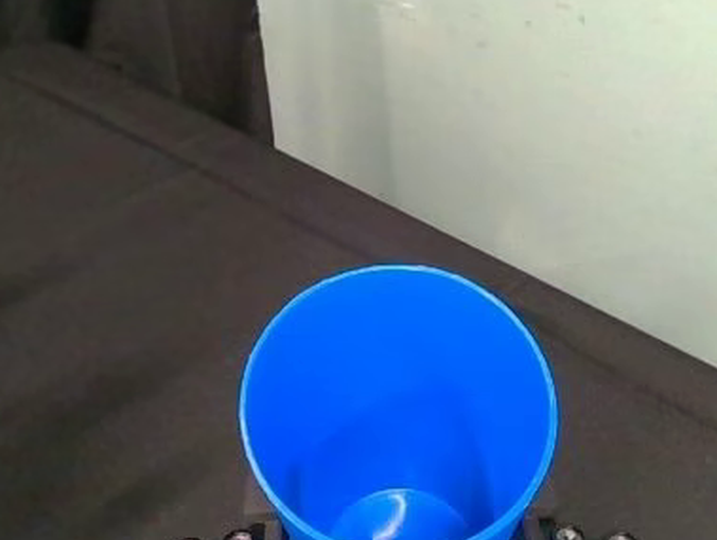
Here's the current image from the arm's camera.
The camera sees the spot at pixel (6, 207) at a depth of 21 inches.
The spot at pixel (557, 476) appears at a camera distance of 14 inches.
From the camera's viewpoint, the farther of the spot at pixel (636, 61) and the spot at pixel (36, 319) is the spot at pixel (636, 61).
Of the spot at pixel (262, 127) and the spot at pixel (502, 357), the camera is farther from the spot at pixel (262, 127).
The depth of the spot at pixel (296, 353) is 7 inches.
